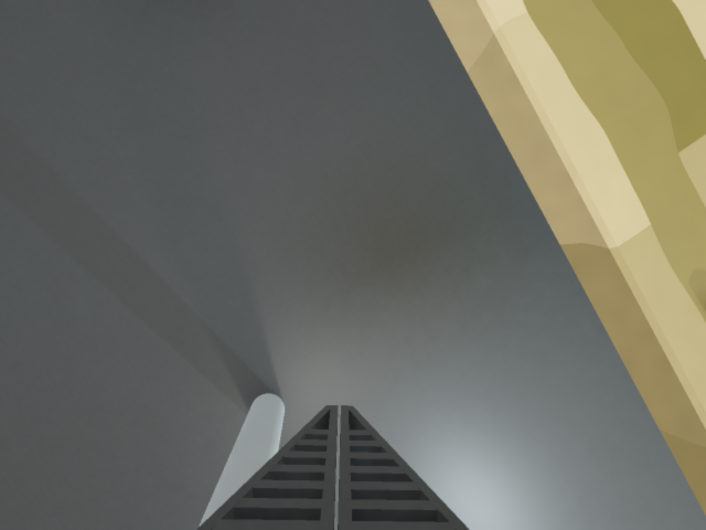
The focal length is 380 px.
<question>How much further from the camera does the spot at pixel (x=349, y=400) appear to be than the spot at pixel (x=612, y=214)? Measure in m. Reply in plain English.</question>
<answer>It's 0.916 m deeper.</answer>
<question>Checking: how far is the spot at pixel (x=366, y=28) from the spot at pixel (x=588, y=117)? Measure in m. Reply in plain English.</question>
<answer>Roughly 1.153 m in a straight line.</answer>
<question>i need the depth for the spot at pixel (x=394, y=163)
Measure in m. Reply in plain English.</question>
<answer>About 1.108 m.</answer>
<question>The spot at pixel (x=366, y=28) and the spot at pixel (x=588, y=117): which one is nearer to the camera? Reply in plain English.</question>
<answer>I'd say the spot at pixel (x=588, y=117).</answer>
<question>Need depth of the spot at pixel (x=583, y=417) from the camera. Measure in m. Reply in plain English.</question>
<answer>It's 1.147 m away.</answer>
